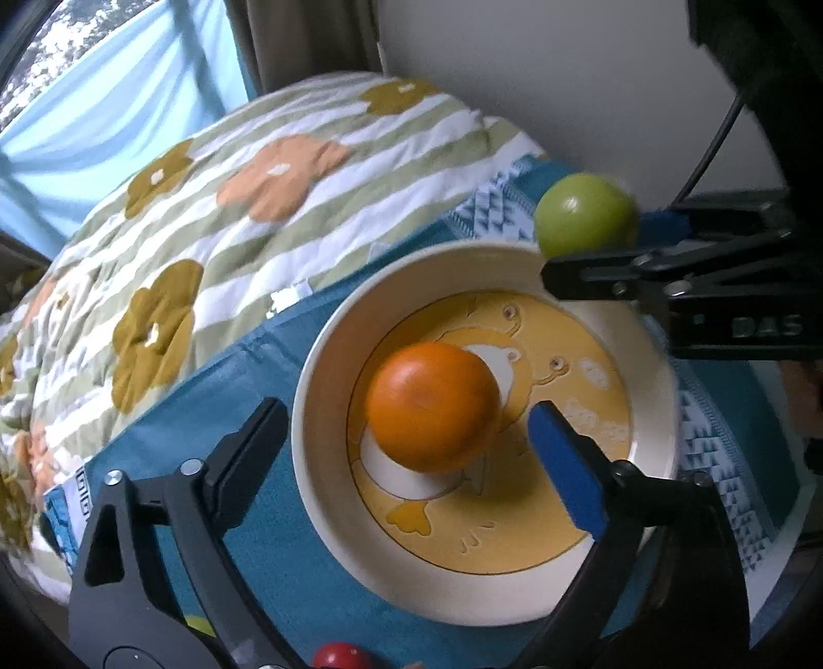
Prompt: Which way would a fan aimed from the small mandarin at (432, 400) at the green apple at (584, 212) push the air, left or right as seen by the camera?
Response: right

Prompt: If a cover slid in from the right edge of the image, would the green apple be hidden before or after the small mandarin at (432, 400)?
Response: before

